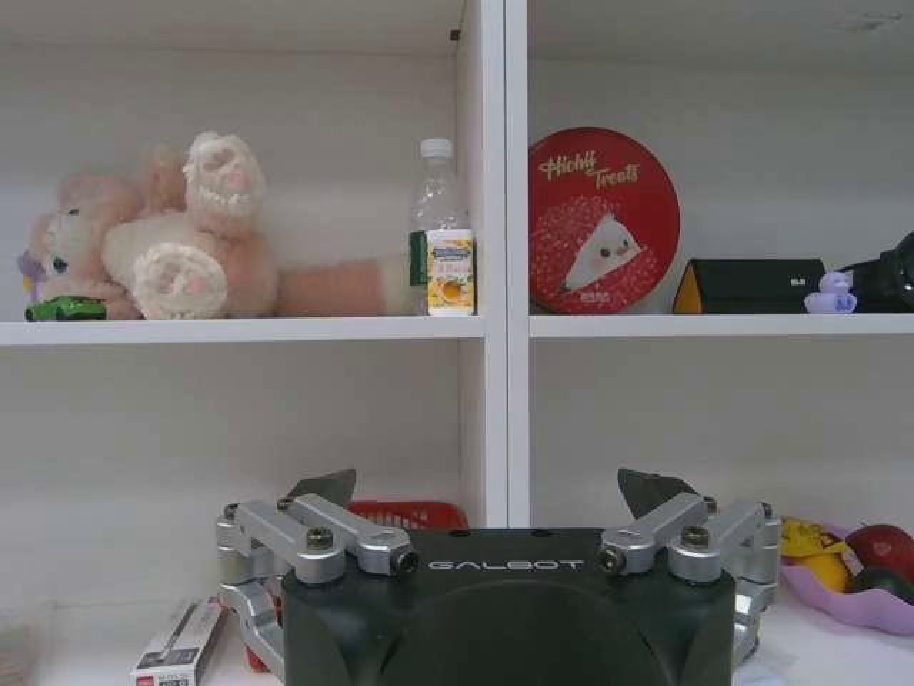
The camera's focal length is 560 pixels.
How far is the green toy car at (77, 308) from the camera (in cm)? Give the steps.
Real span ≈ 7.6 cm
Edge pixels: (26, 308), (106, 308)
Apparent span = 106 - 26 = 80 px
Depth = focal length * real span / apparent span = 560 * 7.6 / 80 = 53.2 cm
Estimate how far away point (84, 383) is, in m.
0.67
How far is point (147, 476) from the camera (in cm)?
68.1
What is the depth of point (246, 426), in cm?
69.0
